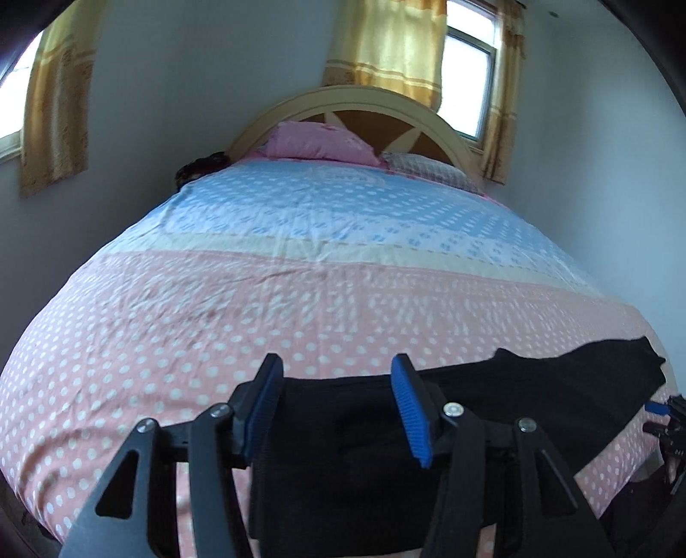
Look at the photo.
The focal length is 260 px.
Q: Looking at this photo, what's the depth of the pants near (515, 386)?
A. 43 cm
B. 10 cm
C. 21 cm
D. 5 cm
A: C. 21 cm
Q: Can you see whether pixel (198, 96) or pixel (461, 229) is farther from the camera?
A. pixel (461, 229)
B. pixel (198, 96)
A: B. pixel (198, 96)
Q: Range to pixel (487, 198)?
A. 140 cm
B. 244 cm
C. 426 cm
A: A. 140 cm
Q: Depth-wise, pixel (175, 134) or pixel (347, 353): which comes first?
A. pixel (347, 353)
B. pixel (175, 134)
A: A. pixel (347, 353)
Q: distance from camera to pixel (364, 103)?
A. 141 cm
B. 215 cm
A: A. 141 cm
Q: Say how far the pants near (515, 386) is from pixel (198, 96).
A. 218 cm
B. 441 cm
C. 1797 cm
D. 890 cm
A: A. 218 cm
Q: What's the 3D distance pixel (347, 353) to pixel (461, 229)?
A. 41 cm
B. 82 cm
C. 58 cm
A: C. 58 cm
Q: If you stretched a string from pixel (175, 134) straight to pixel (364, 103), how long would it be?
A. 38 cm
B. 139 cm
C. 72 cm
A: B. 139 cm
